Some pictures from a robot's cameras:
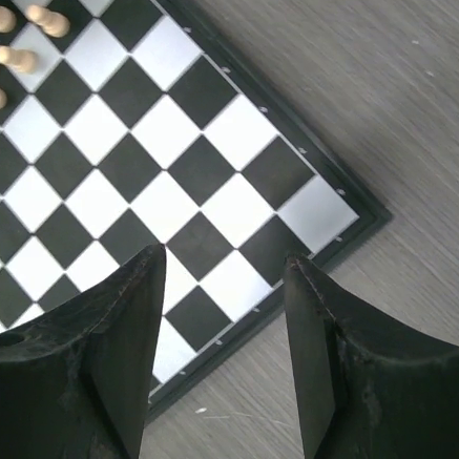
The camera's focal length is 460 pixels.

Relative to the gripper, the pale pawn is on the left.
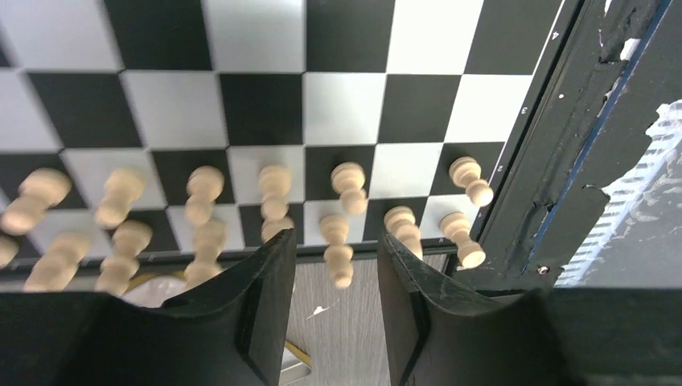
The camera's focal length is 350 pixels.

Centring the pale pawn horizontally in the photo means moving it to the right.
